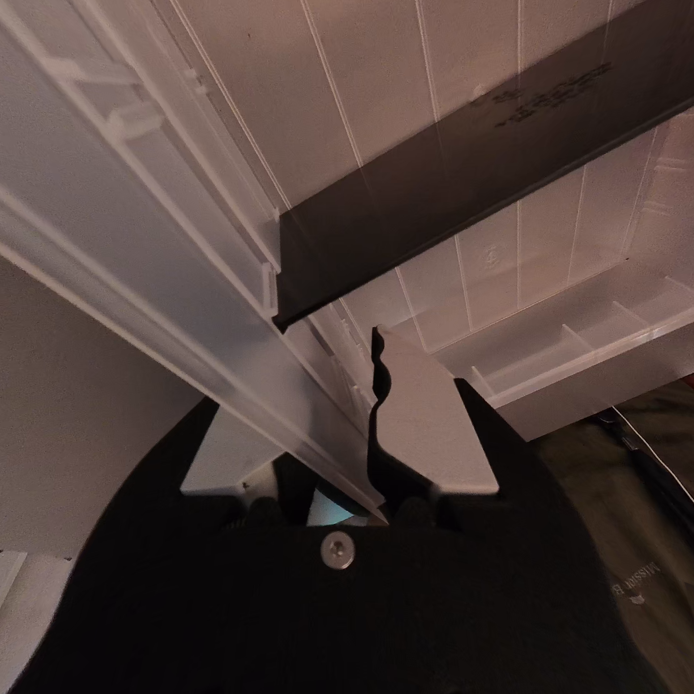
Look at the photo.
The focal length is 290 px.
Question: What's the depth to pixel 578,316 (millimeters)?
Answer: About 186 mm.

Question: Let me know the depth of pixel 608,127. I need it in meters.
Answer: About 0.067 m.

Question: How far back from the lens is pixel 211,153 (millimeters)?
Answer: About 81 mm.

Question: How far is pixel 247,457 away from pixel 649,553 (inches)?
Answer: About 17.0 in.

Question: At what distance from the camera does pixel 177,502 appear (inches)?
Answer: About 2.4 in.

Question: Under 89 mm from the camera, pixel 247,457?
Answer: Yes.

